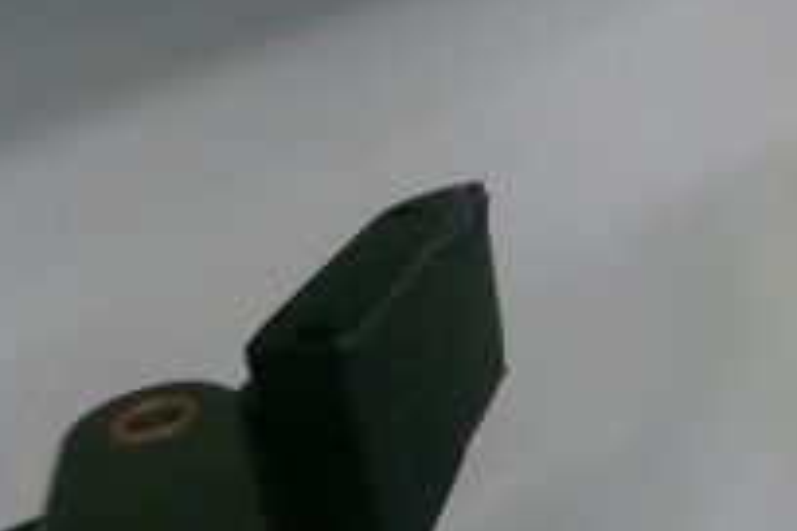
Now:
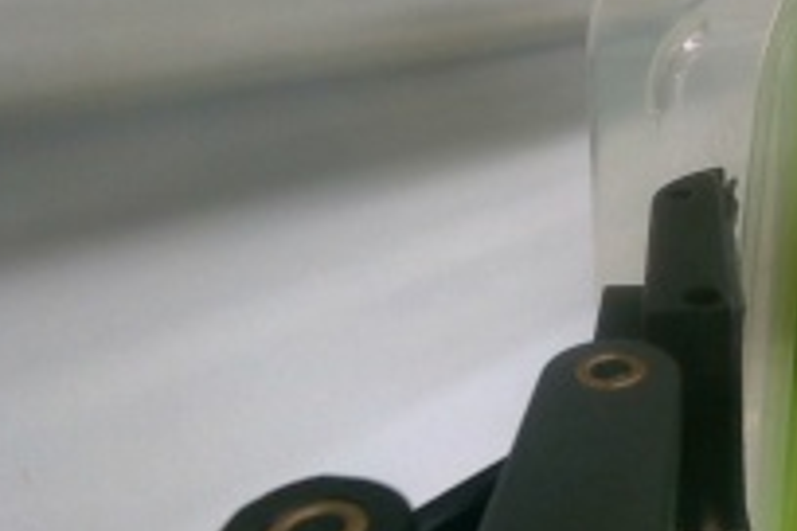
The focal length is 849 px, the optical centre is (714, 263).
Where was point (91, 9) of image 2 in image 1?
out of view
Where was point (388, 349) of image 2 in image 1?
[794, 36]
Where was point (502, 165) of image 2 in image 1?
out of view
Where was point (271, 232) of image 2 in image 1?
out of view
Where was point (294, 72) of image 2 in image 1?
out of view
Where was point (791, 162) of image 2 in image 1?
moved
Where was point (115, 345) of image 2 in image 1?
[525, 46]
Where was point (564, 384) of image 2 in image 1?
on the gripper
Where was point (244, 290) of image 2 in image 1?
out of view
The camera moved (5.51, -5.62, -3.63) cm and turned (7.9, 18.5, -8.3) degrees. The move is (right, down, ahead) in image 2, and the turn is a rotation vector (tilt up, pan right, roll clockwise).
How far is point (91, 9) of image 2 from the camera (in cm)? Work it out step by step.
Match in image 1: out of view, so can't triangulate
Estimated depth ≈ 24.3 cm
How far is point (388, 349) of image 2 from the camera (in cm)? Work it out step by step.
Match in image 1: (794, 36)
Lens distortion: small
Without the rotation = (794, 36) rotated by (-7.9, -18.5, 8.3) degrees = (542, 149)
Disparity in y = 149 - 349 = -200 px
Pixels from centre = 149 - 263 = -114 px
Depth = (focal length · move down - pixels from centre · move ahead) / disparity = (849 · (-5.62) - (-114) · (-3.63)) / (-200) = (-4771.38 - 413.82) / (-200) = -5185.2 / (-200) = 25.9 cm
